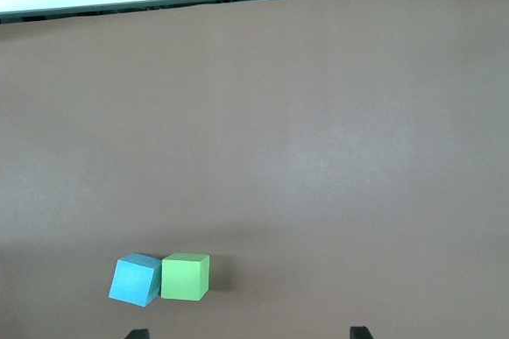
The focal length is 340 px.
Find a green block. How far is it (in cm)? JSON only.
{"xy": [185, 269], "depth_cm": 51.1}
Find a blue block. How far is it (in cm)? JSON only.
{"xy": [136, 282], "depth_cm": 51.5}
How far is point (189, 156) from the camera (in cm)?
56.6
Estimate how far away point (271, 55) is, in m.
0.557
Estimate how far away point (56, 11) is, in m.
0.554
